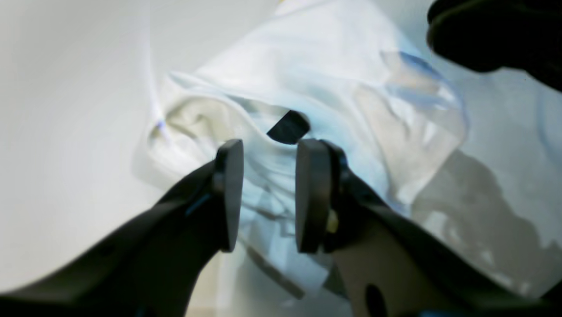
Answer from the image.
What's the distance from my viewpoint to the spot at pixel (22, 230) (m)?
roughly 0.183m
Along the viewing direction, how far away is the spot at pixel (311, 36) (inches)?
roughly 8.6in
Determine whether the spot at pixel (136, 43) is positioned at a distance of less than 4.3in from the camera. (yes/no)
no
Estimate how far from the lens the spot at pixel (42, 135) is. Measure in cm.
roughly 19.2cm
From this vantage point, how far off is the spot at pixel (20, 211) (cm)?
roughly 18.4cm
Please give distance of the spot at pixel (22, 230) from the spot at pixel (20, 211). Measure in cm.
roughly 1.3cm
